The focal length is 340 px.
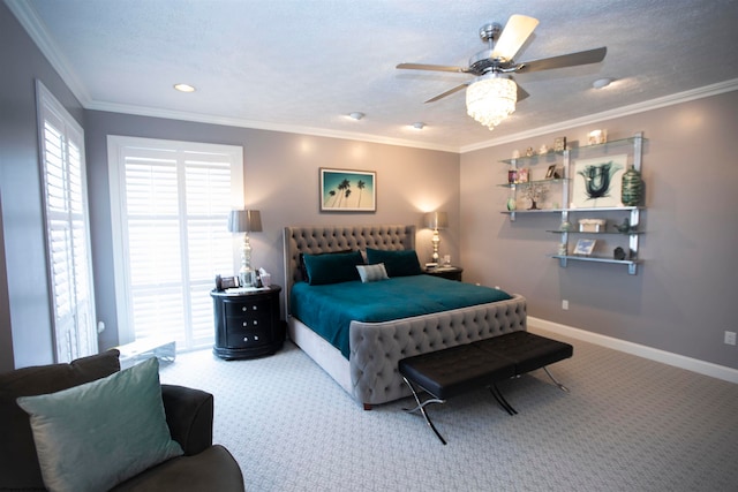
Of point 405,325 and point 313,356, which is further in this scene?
point 313,356

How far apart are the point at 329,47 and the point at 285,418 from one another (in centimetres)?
274

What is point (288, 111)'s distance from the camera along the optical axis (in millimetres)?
3711

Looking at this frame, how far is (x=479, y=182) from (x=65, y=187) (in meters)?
4.98

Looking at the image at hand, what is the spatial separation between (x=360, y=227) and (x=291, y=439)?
2935mm

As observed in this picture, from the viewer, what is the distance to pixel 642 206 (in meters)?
3.58

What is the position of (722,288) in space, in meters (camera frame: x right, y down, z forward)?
(3.30, 0.40, 3.16)

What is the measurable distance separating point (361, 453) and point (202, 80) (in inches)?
124

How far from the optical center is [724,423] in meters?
2.44

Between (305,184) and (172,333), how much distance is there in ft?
7.72

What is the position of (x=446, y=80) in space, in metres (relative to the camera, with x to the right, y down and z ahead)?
(0.66, -1.42, 2.88)

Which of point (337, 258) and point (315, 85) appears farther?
point (337, 258)

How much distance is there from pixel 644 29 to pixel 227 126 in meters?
3.87

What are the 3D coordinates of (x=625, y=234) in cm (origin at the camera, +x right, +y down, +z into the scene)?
(282, -13, 371)

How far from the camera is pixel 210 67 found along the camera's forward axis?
264 centimetres

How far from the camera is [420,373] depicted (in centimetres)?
242

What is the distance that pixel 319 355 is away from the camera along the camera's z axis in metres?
3.38

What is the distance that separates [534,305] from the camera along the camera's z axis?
4742 millimetres

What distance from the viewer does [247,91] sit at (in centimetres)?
313

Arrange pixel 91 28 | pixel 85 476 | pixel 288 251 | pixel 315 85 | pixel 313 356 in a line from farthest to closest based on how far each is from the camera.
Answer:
pixel 288 251 → pixel 313 356 → pixel 315 85 → pixel 91 28 → pixel 85 476

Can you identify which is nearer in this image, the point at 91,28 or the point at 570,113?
the point at 91,28

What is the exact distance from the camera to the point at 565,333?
4.37 m

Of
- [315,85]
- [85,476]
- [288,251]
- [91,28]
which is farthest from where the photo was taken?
[288,251]
